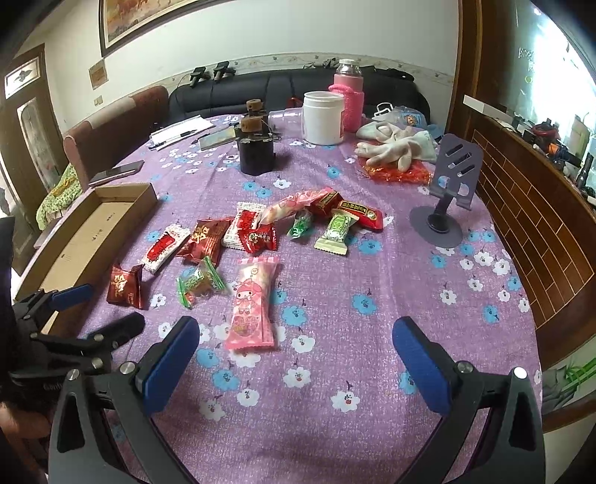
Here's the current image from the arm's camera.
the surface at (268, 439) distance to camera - 12.5 cm
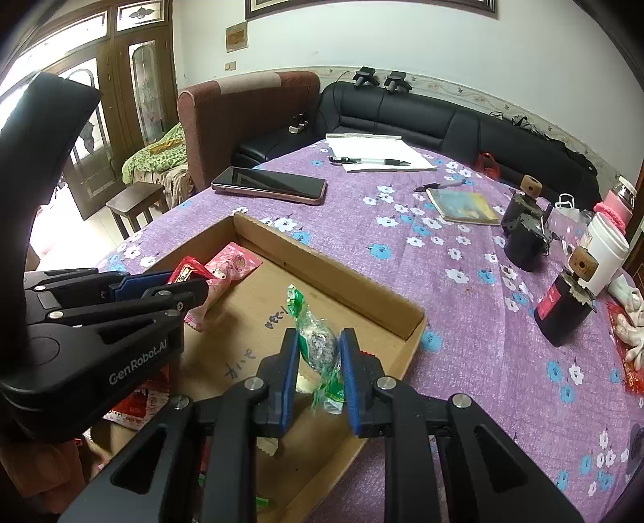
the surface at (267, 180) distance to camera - 33.6 cm
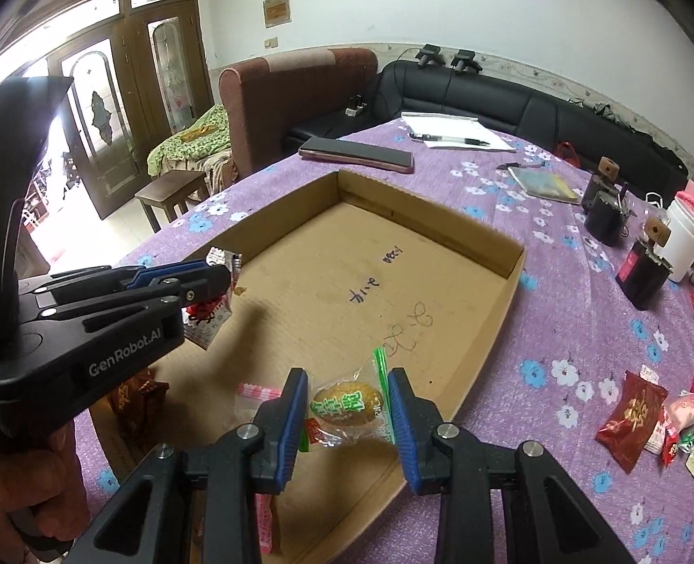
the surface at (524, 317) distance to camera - 19.5 cm
